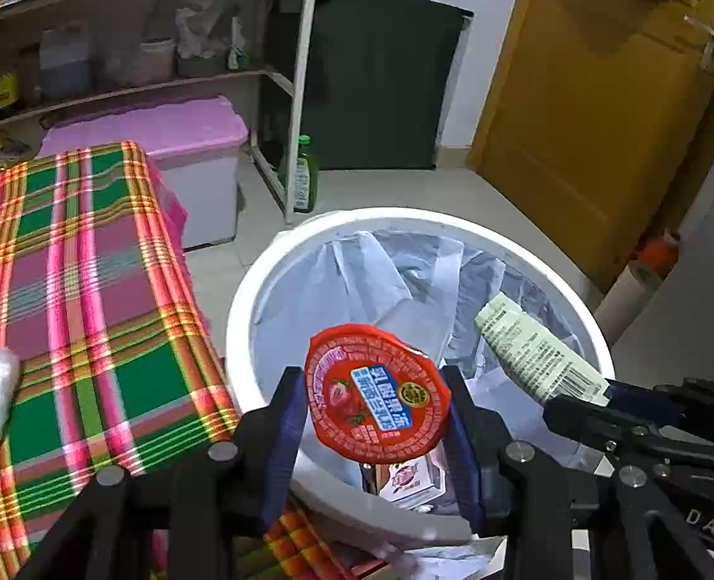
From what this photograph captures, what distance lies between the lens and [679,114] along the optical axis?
28.85 inches

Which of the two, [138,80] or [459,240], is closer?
[459,240]

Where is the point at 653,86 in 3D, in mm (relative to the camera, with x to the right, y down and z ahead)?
(863, -587, 773)

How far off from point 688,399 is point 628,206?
1139mm

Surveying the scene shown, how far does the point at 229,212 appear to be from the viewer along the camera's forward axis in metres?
0.942

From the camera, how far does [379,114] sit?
50.32 inches

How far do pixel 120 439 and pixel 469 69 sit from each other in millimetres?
1552

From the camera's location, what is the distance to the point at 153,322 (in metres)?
0.202

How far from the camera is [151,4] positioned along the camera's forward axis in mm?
806

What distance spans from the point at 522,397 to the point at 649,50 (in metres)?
1.155

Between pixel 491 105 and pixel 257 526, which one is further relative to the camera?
pixel 491 105

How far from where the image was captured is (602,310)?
0.896 meters

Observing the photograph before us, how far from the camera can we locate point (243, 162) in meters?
1.339

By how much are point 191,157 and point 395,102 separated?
79.7cm

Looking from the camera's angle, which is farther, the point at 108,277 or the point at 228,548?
the point at 108,277

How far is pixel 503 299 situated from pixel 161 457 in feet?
0.607

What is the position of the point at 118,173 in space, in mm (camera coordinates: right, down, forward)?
(-222, -105, 302)

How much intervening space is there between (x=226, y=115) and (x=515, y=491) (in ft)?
3.294

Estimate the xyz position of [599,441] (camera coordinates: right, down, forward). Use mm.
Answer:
(96, 62, 126)

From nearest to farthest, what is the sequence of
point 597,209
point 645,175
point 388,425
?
1. point 388,425
2. point 645,175
3. point 597,209

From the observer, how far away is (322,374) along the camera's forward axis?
0.111m

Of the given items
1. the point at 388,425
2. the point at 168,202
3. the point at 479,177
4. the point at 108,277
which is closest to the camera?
the point at 388,425

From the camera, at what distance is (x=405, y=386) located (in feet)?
0.337
